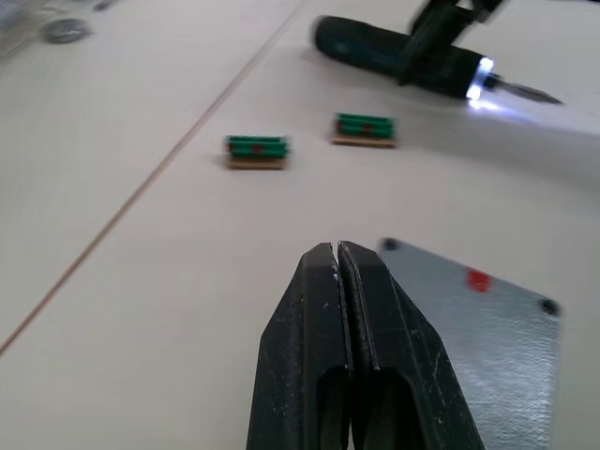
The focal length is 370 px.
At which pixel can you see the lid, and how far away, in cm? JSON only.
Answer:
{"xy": [487, 322], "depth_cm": 14.1}

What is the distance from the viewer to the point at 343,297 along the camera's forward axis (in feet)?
0.243

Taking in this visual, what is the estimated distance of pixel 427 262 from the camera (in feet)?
0.521

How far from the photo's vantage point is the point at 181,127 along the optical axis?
0.307 meters

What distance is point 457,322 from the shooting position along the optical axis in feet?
0.464

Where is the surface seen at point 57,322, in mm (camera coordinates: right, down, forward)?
(-131, 54, 198)

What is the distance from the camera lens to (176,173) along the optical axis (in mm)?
271

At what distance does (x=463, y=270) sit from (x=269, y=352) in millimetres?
119

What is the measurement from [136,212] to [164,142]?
7.3 cm

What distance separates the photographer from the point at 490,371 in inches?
5.09

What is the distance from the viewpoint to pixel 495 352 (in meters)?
0.134

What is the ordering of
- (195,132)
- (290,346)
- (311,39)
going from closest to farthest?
(290,346) < (195,132) < (311,39)

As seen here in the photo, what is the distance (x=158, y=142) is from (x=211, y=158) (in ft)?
0.164

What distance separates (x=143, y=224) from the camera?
0.793 ft

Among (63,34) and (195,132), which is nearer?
(195,132)

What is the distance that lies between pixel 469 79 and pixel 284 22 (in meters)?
0.232

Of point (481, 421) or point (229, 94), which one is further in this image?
point (229, 94)

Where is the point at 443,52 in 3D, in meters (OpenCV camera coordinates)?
(0.125, -0.148, 0.317)
